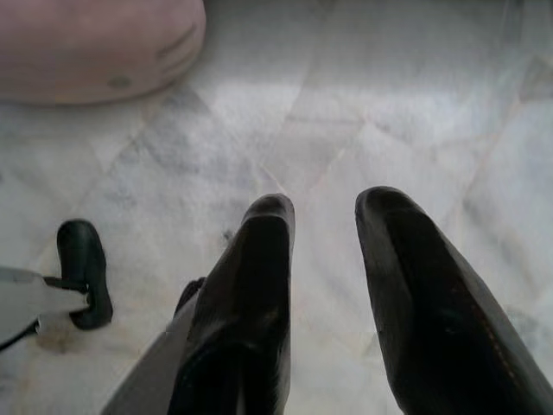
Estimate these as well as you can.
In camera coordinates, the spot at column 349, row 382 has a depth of 638 millimeters.
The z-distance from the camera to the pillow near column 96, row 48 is 393 millimeters.
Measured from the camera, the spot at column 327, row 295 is 631 millimeters away.
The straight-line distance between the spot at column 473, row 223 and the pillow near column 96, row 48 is 676 millimeters.
